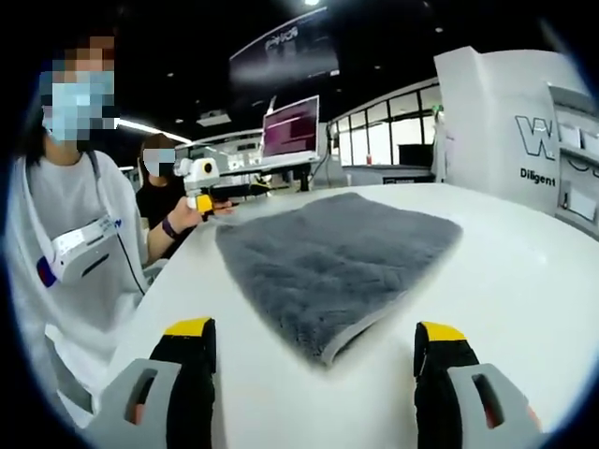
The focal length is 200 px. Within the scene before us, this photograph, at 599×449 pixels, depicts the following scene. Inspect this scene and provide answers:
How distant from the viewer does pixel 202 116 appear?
376.4 cm

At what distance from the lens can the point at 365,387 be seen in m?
0.090

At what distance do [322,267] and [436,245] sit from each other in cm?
16.2

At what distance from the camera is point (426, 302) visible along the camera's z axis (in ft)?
0.502

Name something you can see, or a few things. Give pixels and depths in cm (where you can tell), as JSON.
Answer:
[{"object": "table", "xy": [524, 271]}, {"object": "towel", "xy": [338, 253], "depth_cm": 23.6}, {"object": "monitor", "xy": [292, 126], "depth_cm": 71.4}, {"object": "white shirt", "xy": [120, 279]}]

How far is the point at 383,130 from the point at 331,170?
2552 millimetres

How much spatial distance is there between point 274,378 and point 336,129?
697.1 centimetres

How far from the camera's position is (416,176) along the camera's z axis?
2.282 metres

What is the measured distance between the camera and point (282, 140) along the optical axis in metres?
0.765

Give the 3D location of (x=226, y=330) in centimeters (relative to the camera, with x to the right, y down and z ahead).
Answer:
(-7.2, 8.2, 14.1)

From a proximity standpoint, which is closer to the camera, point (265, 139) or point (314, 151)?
point (314, 151)

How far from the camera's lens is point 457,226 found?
29.2 cm

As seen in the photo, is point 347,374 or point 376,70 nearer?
point 347,374

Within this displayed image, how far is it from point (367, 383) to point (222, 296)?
161 millimetres

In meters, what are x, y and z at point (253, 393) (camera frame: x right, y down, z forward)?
(-0.036, 0.099, 0.089)

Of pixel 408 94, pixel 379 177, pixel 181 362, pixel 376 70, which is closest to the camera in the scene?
pixel 181 362

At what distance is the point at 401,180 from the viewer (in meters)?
2.263

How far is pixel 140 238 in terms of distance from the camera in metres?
0.370
